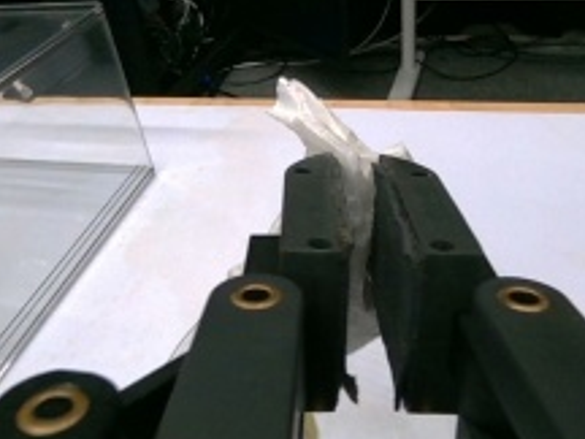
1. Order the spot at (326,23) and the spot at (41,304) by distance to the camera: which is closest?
Looks like the spot at (41,304).
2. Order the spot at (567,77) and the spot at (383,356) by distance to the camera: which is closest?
Looks like the spot at (383,356).
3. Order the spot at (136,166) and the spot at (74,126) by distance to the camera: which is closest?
Looks like the spot at (74,126).
